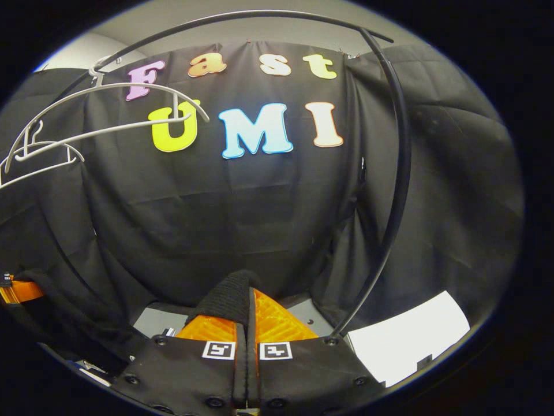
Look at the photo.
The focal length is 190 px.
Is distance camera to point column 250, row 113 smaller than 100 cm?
Yes
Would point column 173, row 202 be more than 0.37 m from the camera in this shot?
Yes
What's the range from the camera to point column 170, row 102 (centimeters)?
Point column 170, row 102 sits 75.2 cm from the camera.
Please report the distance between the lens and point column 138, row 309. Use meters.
The camera is separated from point column 138, row 309 by 0.767 m.
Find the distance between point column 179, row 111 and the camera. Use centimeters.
The estimated depth of point column 179, row 111 from the camera is 76.6 cm.
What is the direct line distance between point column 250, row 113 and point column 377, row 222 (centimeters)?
Straight-line distance, point column 250, row 113 to point column 377, row 222: 87.9 cm.
